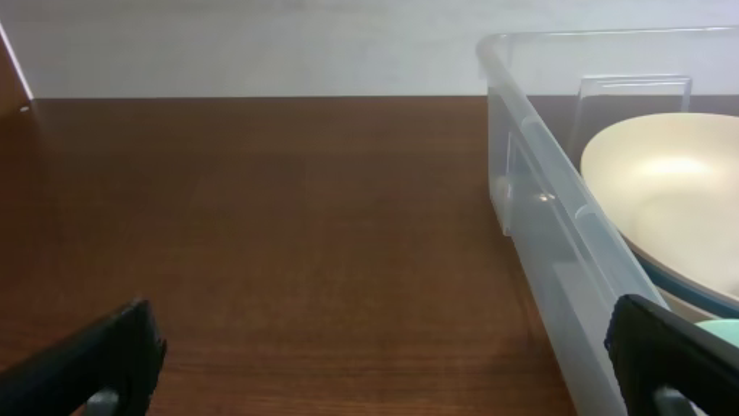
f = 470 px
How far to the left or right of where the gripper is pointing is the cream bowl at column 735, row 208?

Right: 256 mm.

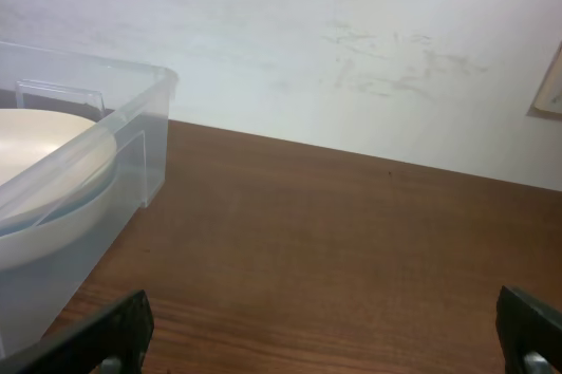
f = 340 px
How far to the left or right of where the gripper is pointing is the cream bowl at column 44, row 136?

Left: 293 mm.

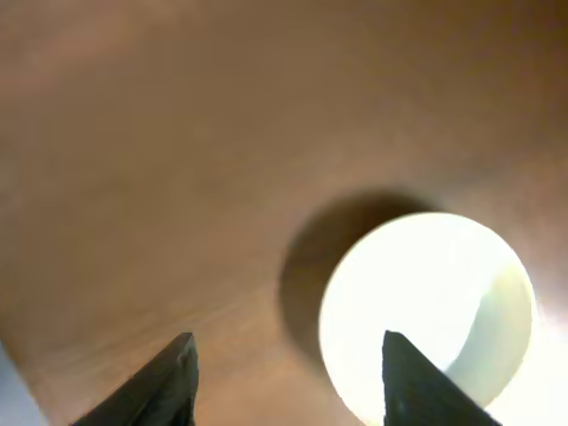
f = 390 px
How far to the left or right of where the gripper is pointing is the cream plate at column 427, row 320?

Right: 147 mm.

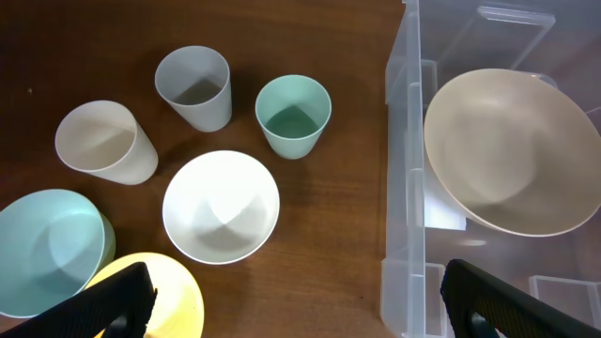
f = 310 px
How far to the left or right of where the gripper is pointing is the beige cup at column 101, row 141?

Left: 224 mm.

